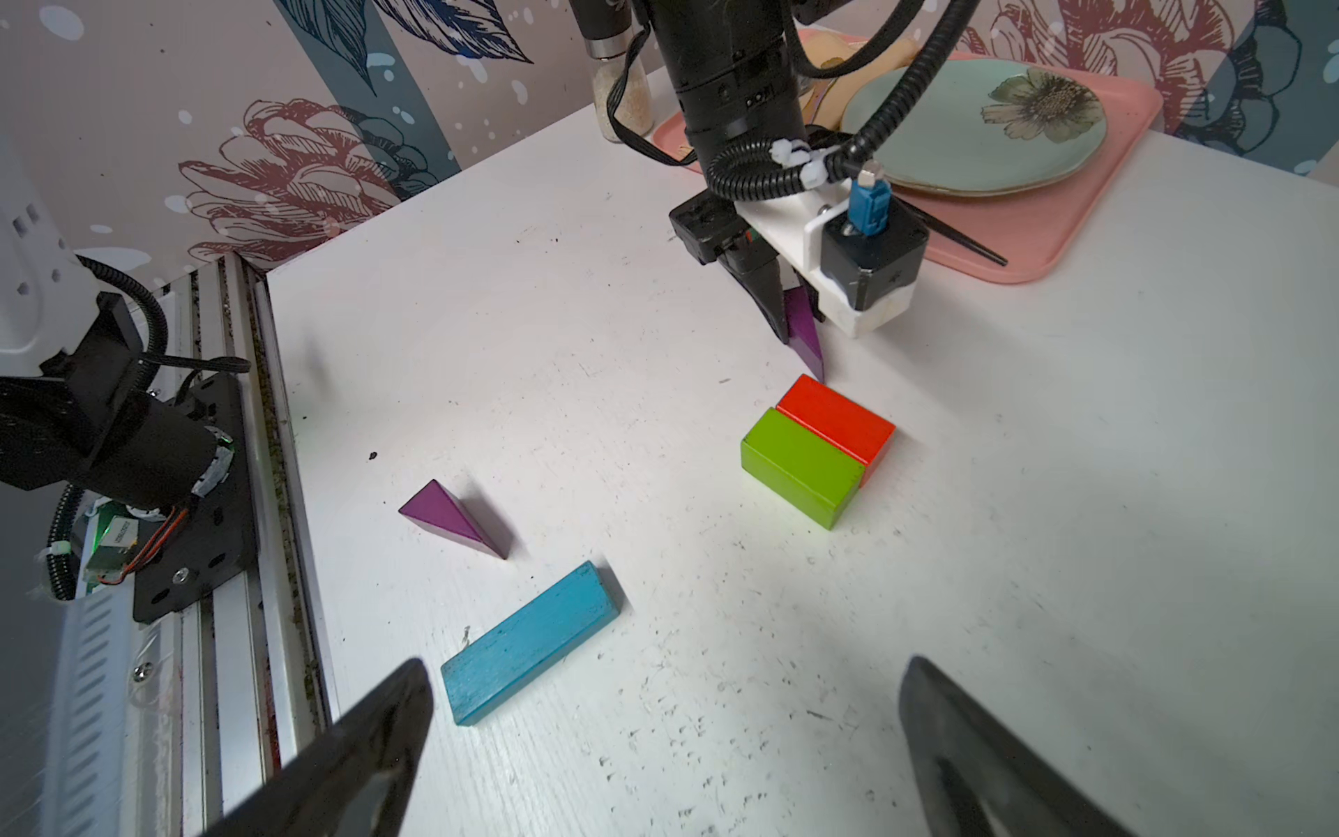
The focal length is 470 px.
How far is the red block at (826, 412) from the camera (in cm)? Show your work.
True span ≈ 6.1 cm
Opposite edges: (793, 385), (881, 457)
Span in the image = √((881 − 793)² + (457 − 385)²) = 114 px
Distance from the camera = focal length × true span / span in the image = 470 × 6.1 / 114 = 25.1 cm
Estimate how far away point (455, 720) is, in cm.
22.8
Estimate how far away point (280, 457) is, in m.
0.379
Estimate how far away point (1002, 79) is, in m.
0.430
